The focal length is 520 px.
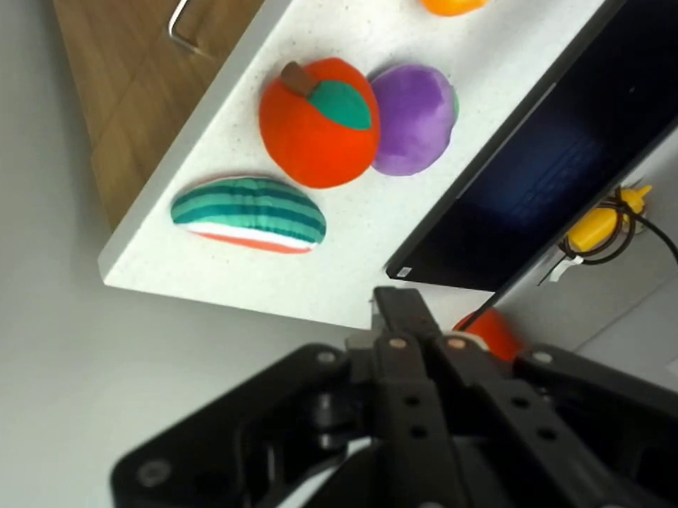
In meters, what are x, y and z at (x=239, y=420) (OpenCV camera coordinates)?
(-0.019, 0.032, 0.097)

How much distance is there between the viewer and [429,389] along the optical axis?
4.06 inches

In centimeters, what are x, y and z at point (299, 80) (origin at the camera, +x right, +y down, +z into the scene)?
(-2.4, -10.3, 30.5)

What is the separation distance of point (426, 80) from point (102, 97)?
0.36 meters

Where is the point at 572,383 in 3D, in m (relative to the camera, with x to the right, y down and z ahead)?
(0.050, 0.028, 0.115)

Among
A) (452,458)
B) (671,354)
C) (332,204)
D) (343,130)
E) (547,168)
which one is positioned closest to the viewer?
(452,458)

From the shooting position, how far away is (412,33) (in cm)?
35.7

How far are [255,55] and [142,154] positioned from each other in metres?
0.17

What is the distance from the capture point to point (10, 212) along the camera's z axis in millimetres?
518

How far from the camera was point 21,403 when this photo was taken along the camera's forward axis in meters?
0.38

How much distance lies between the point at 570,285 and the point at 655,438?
62.7 cm

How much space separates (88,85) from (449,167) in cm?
39.7

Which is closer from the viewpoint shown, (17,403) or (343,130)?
(343,130)

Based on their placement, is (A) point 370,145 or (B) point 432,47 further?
(B) point 432,47

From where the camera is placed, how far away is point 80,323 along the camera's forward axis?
1.539 ft

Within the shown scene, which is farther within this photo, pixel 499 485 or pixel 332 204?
pixel 332 204

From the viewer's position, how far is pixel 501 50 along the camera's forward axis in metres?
0.40

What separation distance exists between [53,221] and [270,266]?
269mm

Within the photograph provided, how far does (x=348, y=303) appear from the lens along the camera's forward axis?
1.874 feet

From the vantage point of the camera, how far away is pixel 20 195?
1.787 ft

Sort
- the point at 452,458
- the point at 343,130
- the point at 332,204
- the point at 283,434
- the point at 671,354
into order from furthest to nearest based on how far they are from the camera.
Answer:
the point at 671,354, the point at 332,204, the point at 343,130, the point at 283,434, the point at 452,458

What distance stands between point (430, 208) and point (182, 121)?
24.1cm

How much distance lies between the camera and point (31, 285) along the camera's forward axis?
46.6 cm
